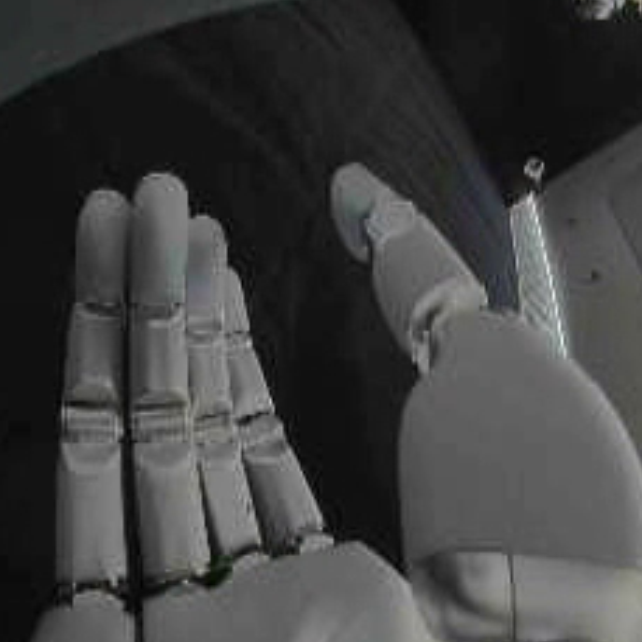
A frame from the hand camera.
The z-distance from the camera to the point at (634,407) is 1.3 meters.
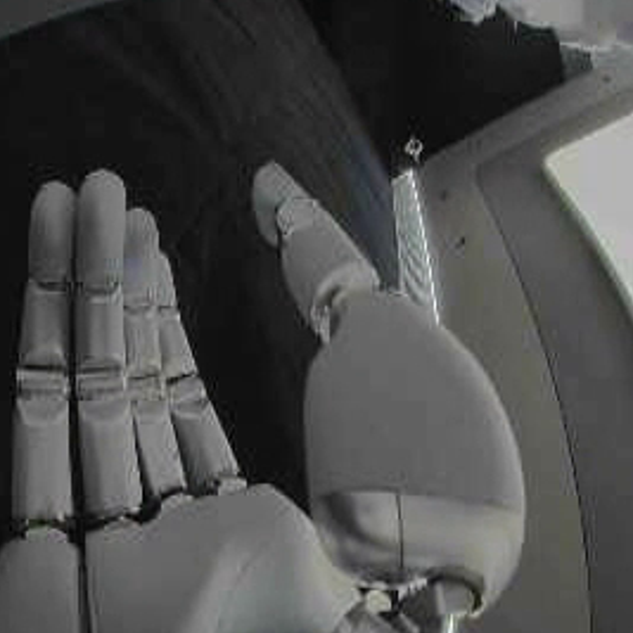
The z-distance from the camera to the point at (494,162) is 2.1 meters.
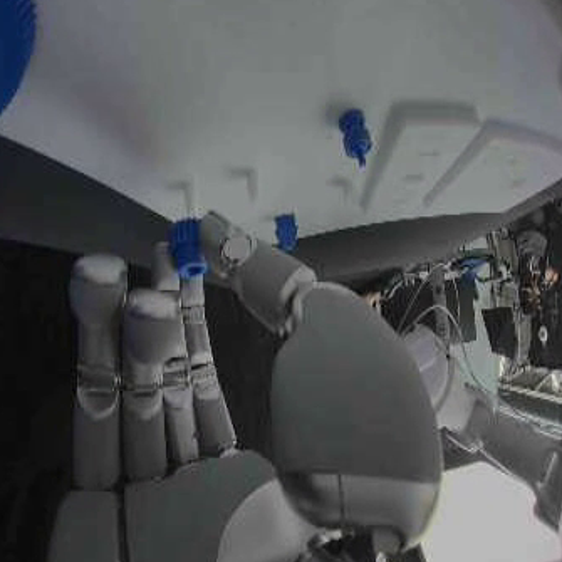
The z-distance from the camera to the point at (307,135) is 0.1 meters.
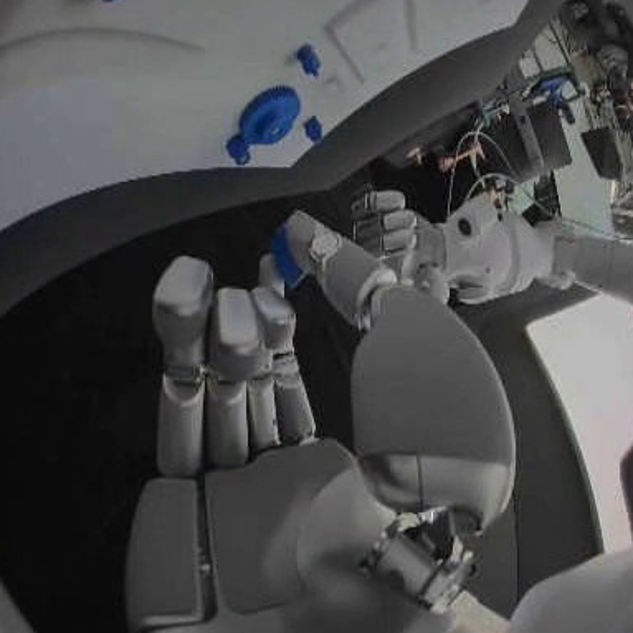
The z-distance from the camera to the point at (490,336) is 1.8 meters.
